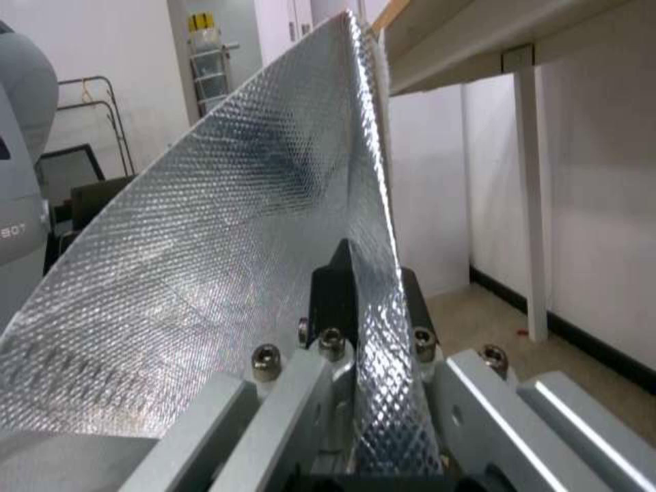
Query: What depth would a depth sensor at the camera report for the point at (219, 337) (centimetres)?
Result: Approximately 17.2 cm
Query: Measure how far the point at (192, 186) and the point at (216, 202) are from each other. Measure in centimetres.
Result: Approximately 1.2 cm
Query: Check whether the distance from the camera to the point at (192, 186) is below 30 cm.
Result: Yes
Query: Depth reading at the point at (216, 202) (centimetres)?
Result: Approximately 16.0 cm
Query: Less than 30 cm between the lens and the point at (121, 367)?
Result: Yes
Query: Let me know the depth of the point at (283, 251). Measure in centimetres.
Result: Approximately 17.7 cm
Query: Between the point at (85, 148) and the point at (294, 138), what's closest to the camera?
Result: The point at (294, 138)
